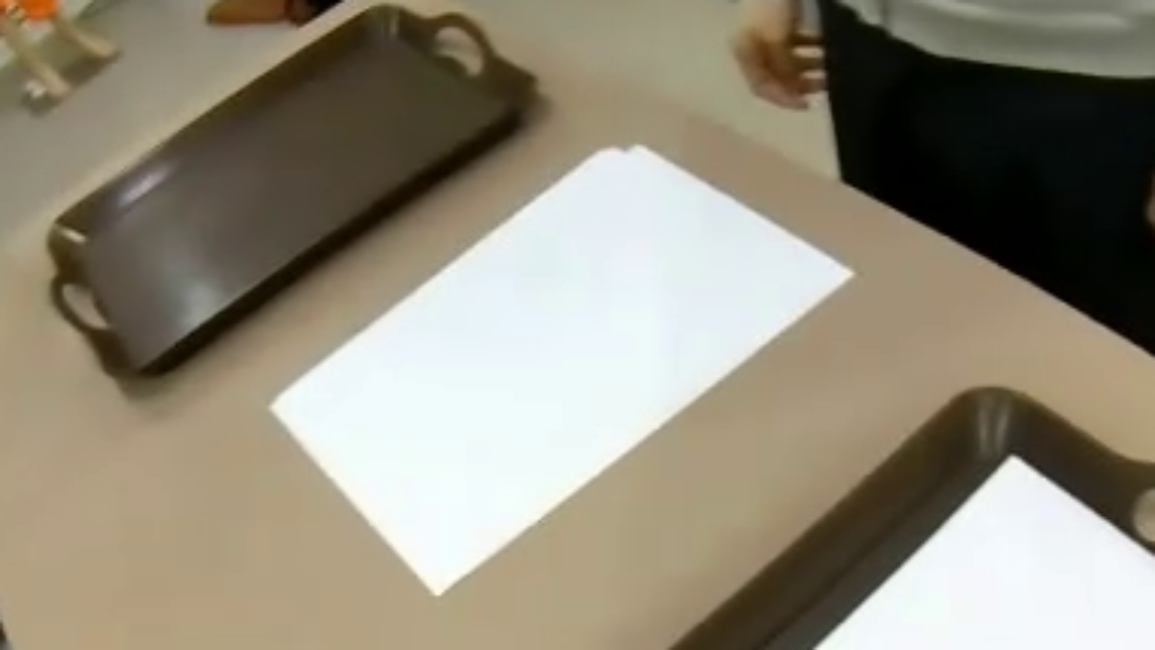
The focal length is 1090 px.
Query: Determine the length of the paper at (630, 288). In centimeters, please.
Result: 30.4
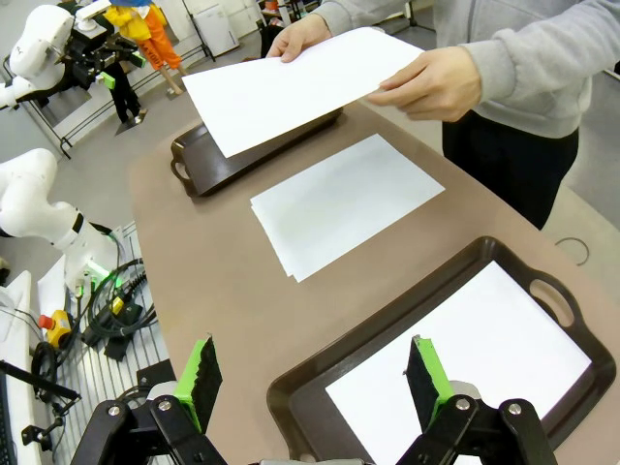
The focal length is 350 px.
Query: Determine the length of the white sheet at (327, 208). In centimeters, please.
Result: 29.6
